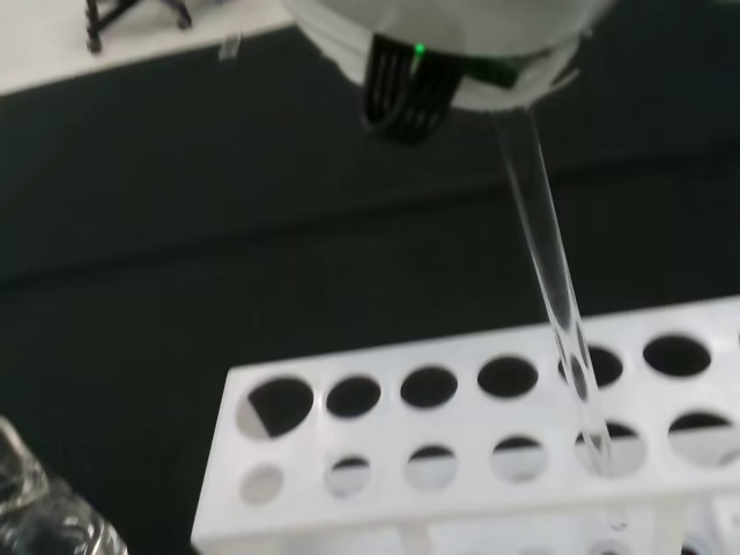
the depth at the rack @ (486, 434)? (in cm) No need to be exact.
It's roughly 24 cm from the lens.
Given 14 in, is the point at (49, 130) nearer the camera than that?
no
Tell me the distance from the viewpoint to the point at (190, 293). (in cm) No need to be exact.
It's roughly 47 cm from the lens.
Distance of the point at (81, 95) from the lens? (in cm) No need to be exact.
Looks like 74 cm.
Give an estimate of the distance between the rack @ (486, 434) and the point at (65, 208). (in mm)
The distance is about 464 mm.
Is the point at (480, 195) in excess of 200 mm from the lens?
yes
